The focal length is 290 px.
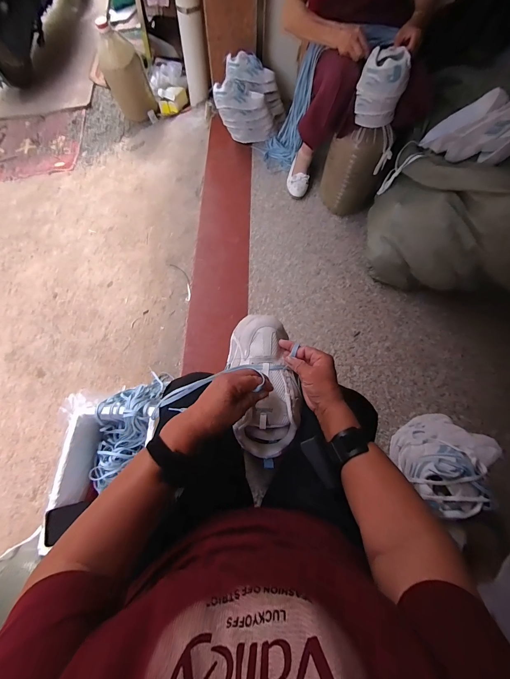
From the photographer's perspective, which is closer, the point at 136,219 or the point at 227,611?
the point at 227,611

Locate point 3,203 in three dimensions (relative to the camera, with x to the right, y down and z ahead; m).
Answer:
(-1.184, -0.640, 1.357)

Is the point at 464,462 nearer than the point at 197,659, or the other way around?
the point at 197,659

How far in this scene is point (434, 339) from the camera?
98.5 cm

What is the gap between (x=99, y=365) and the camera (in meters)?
1.03

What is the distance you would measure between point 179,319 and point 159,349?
5.15 inches

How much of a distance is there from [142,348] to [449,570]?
965 millimetres

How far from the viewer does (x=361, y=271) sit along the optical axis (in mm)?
1102

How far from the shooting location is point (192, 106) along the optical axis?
151.1 centimetres

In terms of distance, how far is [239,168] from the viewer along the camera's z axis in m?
1.31

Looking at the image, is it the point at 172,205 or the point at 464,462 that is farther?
the point at 172,205

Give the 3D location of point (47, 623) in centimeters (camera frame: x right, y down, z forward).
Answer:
(-16.4, 22.5, 22.8)

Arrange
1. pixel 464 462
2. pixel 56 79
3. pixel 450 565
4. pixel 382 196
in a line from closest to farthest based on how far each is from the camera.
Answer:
1. pixel 450 565
2. pixel 464 462
3. pixel 382 196
4. pixel 56 79

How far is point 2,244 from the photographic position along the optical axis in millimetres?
1287

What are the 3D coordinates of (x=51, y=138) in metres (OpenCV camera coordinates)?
(-1.073, -1.064, 1.518)

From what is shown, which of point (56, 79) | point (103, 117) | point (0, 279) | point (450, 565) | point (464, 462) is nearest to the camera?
point (450, 565)

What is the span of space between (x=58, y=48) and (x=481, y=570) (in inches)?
116.14

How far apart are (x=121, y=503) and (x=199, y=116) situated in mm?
1740

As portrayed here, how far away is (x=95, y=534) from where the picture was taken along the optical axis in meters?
0.30

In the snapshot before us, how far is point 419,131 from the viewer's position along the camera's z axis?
994 millimetres

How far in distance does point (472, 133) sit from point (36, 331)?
61.77 inches

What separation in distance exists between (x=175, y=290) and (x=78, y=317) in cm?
39.2

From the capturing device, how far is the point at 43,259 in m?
1.23
